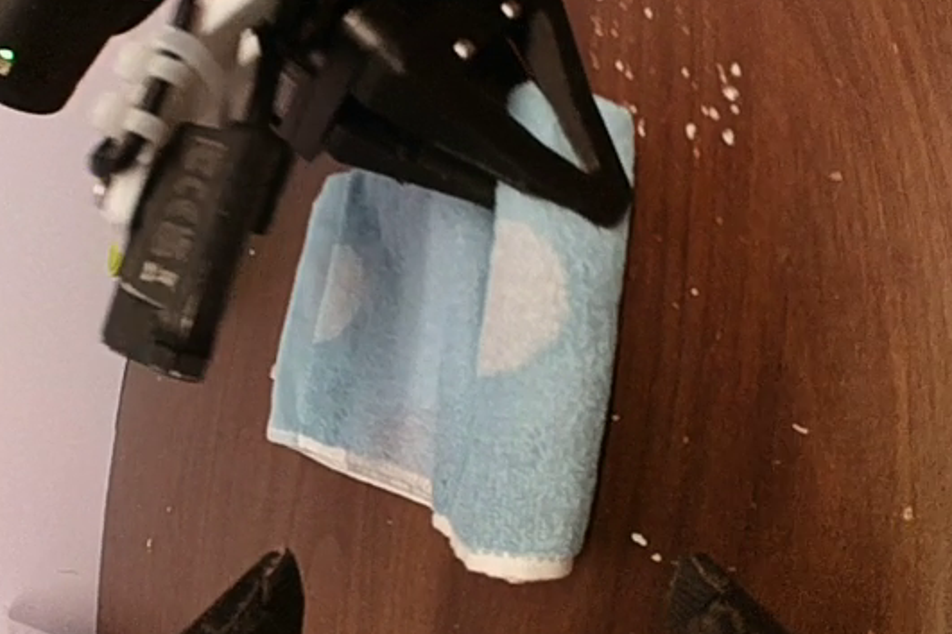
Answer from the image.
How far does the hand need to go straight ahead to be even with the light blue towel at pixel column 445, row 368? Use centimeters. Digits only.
10.6
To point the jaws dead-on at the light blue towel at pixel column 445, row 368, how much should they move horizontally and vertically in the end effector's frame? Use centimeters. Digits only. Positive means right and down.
[-1.3, 2.3]
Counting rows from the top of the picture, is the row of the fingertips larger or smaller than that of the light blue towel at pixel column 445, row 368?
larger
